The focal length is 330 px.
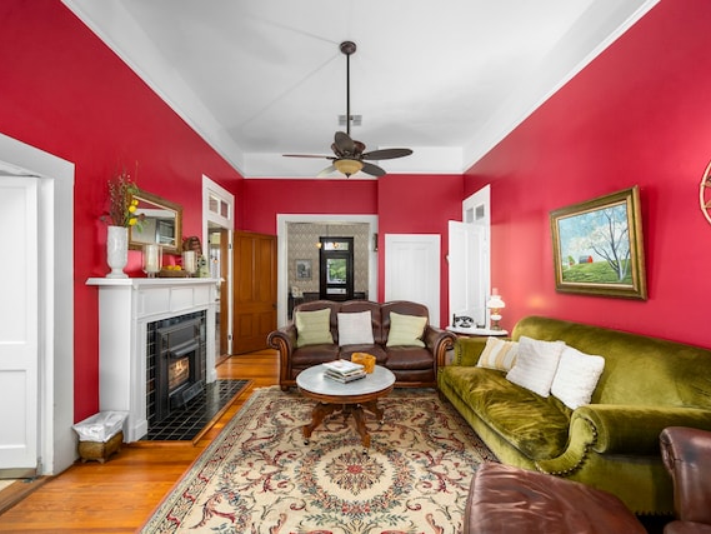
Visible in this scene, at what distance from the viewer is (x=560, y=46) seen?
9.80ft

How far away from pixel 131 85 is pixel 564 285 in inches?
162

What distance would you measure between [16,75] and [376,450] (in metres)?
3.29

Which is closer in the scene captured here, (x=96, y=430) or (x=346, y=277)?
(x=96, y=430)

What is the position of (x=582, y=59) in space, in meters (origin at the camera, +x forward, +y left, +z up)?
(2.70, -1.85, 1.69)

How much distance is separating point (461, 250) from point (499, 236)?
501 mm

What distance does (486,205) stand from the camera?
462 centimetres

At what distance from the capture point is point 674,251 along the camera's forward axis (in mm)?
2013

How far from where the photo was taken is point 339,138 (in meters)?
2.89

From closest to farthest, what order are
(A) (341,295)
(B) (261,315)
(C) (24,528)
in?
(C) (24,528), (B) (261,315), (A) (341,295)

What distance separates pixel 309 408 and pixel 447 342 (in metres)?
1.61

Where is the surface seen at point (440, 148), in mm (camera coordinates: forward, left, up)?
(5557, -1429, 1994)

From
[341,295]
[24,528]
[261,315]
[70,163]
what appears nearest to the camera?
[24,528]

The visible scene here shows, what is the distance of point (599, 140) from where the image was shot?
2.57 meters

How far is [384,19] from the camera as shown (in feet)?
8.88

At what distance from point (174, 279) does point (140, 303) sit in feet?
1.47

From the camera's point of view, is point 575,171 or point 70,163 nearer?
point 70,163

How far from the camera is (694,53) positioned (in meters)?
1.88

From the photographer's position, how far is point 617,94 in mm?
2391

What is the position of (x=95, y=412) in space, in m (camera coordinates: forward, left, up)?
(2.49, 1.98, -1.10)

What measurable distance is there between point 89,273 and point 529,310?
4.00 metres

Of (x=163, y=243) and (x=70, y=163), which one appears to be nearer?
(x=70, y=163)

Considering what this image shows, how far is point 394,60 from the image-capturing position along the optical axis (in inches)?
128
